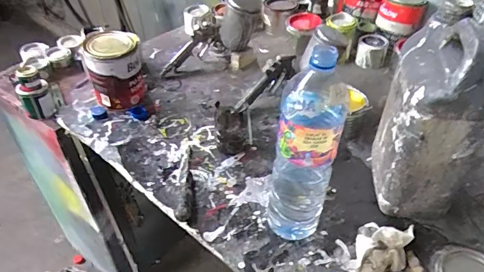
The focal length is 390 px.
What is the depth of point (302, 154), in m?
0.512
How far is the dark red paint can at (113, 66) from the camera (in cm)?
83.4
